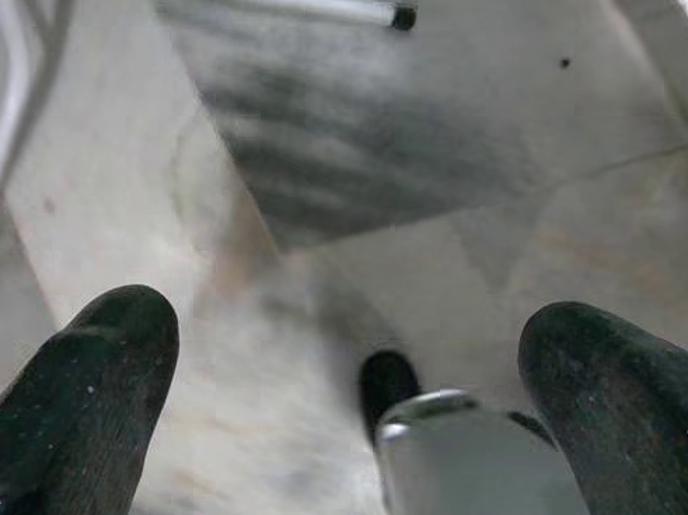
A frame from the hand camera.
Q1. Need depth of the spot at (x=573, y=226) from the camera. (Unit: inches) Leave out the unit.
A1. 25.4

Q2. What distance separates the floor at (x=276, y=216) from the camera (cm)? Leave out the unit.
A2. 66.5

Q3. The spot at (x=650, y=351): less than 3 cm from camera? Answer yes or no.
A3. No.

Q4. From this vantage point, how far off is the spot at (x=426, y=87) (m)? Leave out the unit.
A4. 0.678

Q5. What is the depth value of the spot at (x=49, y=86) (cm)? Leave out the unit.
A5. 70.8

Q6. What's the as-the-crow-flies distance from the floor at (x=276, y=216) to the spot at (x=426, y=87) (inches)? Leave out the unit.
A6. 9.2

